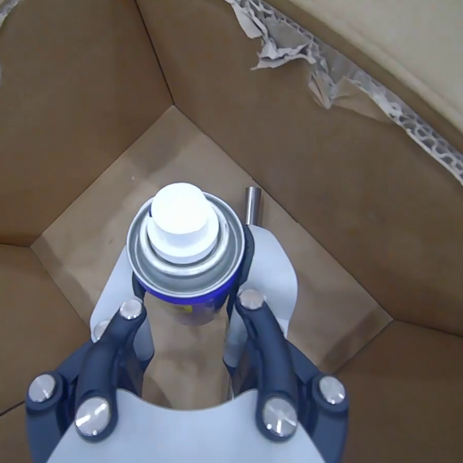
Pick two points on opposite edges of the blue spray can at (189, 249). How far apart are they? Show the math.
Actual size: about 4.4 cm
Edges: (149, 293), (229, 206)
Size in the image = sqrt((229 - 149)^2 + (293 - 206)^2) = 118 px
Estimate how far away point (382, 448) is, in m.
0.120
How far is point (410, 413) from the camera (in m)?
0.124
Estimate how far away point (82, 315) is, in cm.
24.6
